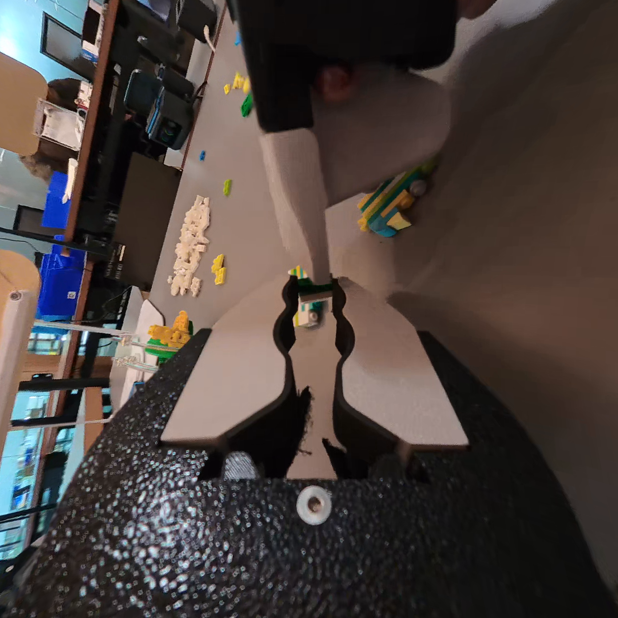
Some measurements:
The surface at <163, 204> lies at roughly 58 centimetres from the camera.
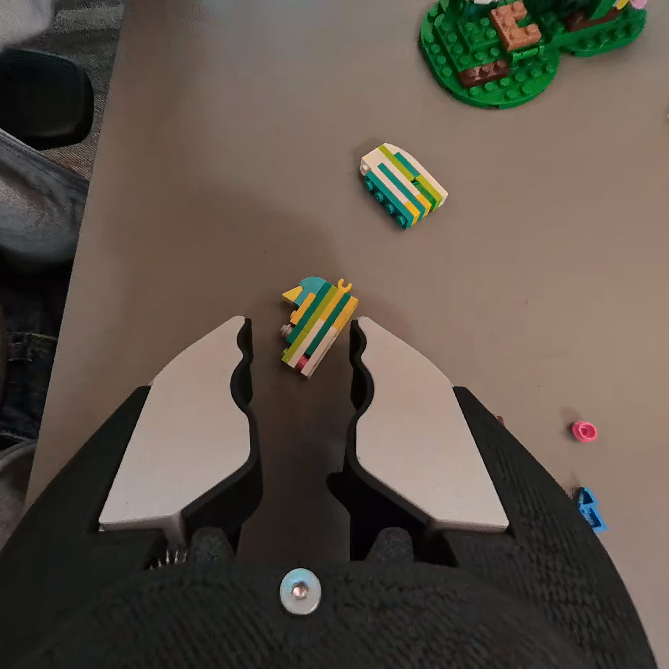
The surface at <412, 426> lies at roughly 8 centimetres from the camera.
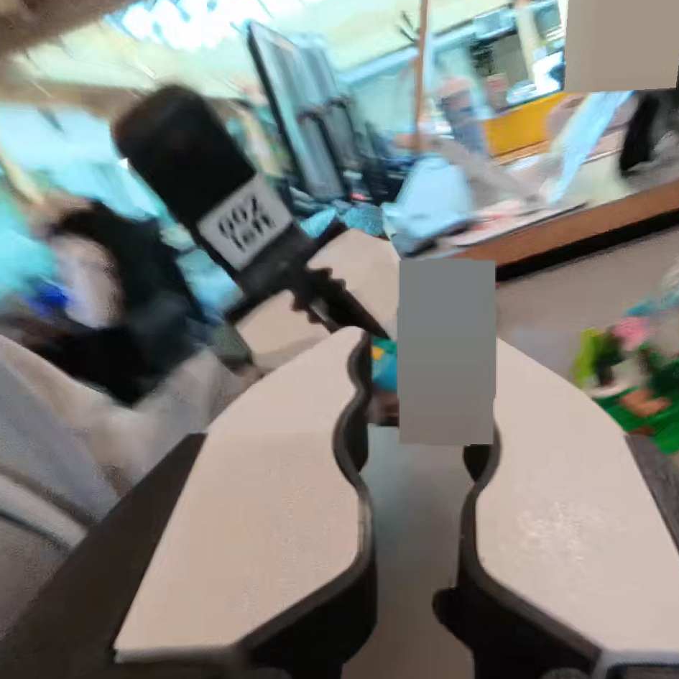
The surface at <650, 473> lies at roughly 8 centimetres from the camera.
